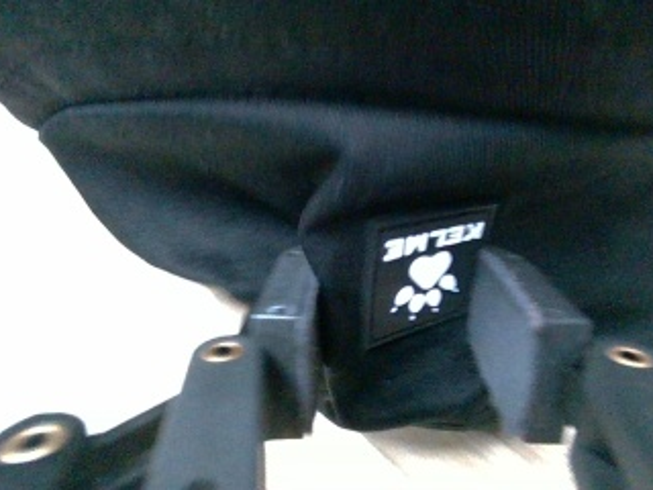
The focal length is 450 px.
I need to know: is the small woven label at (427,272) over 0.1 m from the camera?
no

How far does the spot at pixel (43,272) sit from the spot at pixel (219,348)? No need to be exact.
0.18 m

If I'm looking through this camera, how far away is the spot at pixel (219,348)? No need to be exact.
0.07 m

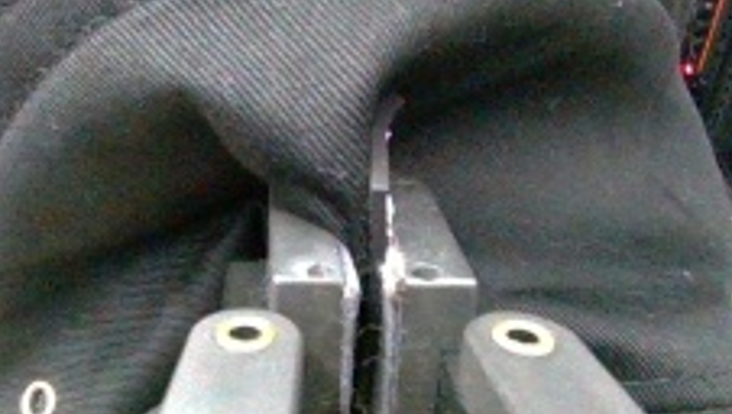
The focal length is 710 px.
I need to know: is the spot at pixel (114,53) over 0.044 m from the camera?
yes

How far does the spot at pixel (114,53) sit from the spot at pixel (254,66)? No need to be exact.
0.02 m

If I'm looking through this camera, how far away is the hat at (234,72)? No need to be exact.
0.08 m

